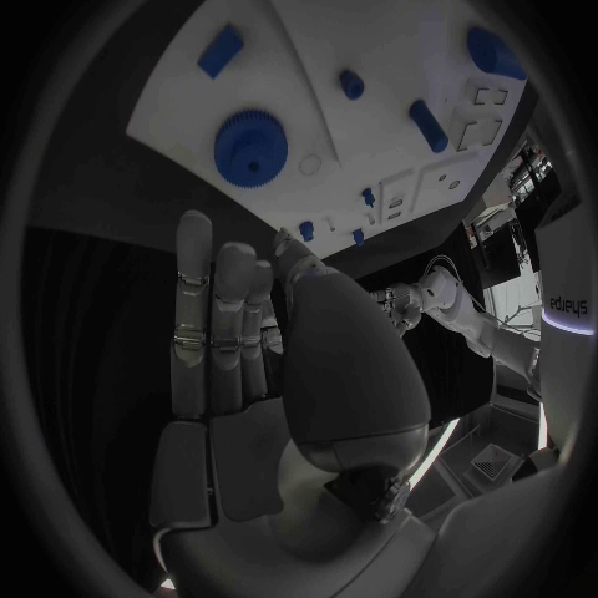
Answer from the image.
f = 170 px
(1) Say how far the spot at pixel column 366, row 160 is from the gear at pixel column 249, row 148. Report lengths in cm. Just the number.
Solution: 13.1
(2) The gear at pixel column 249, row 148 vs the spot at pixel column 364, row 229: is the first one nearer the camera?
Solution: yes
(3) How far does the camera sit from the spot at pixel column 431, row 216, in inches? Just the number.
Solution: 11.9
